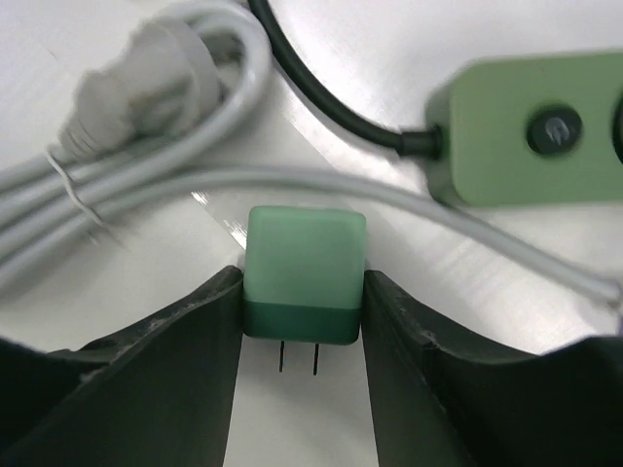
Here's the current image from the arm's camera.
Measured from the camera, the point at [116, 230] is 15.5 centimeters away.
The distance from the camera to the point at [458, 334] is 8.3 centimeters.
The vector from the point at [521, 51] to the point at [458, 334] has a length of 11.2 centimeters.
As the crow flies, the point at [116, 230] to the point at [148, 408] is 11.2 centimeters.
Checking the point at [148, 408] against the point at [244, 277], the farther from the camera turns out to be the point at [244, 277].
